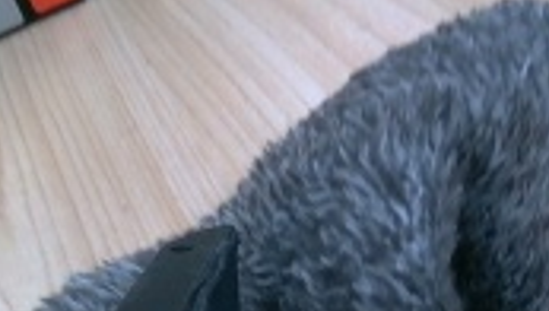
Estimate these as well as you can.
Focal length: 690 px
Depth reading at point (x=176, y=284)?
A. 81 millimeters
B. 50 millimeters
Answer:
A.
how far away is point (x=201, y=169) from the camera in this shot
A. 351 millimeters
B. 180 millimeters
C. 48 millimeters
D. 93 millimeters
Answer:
B.
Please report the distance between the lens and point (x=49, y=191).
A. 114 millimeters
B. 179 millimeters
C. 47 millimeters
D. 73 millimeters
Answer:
B.
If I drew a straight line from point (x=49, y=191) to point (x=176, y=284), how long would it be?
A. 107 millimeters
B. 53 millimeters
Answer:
A.
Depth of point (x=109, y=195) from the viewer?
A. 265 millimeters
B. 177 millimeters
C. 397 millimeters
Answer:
B.
